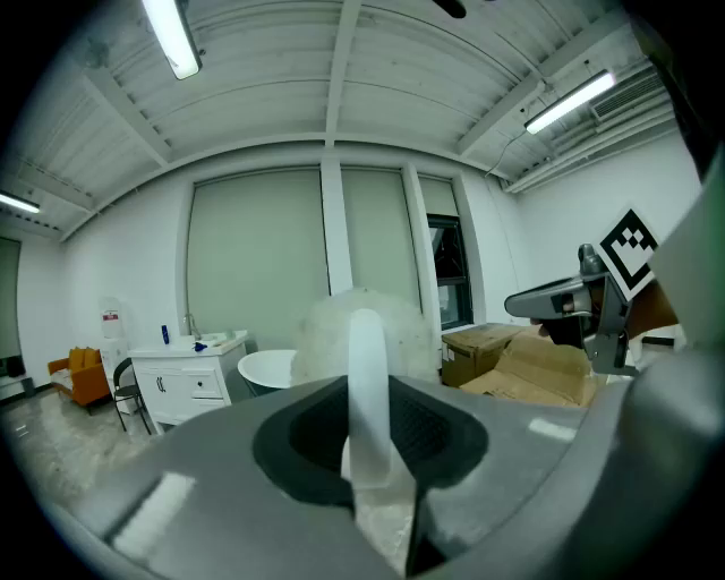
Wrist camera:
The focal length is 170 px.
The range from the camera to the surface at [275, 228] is 1.501 meters.
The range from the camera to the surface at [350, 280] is 1.543 meters.
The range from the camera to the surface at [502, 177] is 1.928 meters.
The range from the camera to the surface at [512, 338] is 1.137 meters.
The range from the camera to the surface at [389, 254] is 1.774 meters.
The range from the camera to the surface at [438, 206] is 1.959 meters.
